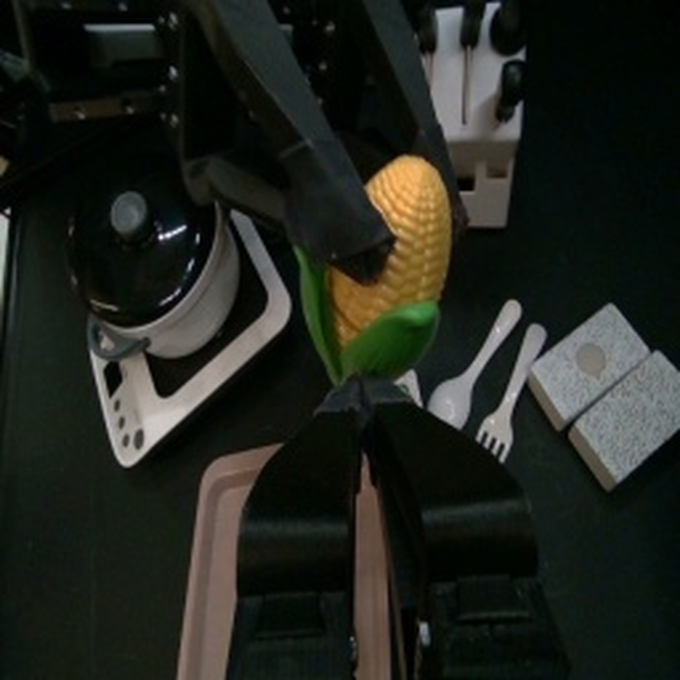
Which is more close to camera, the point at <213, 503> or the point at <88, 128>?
The point at <213, 503>.
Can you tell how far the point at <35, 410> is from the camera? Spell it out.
Four hundred nine millimetres.
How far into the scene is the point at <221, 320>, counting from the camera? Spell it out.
Three hundred forty-one millimetres.
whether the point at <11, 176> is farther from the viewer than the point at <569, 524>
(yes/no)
Yes.
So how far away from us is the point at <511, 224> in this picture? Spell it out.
Three hundred sixty millimetres.
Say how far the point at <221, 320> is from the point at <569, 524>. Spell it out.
Two hundred seventy-eight millimetres.
